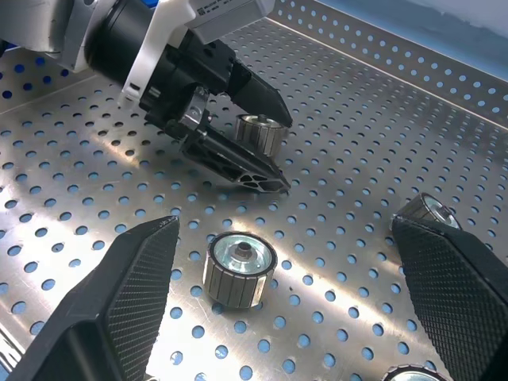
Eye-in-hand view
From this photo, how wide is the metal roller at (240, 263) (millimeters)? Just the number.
36

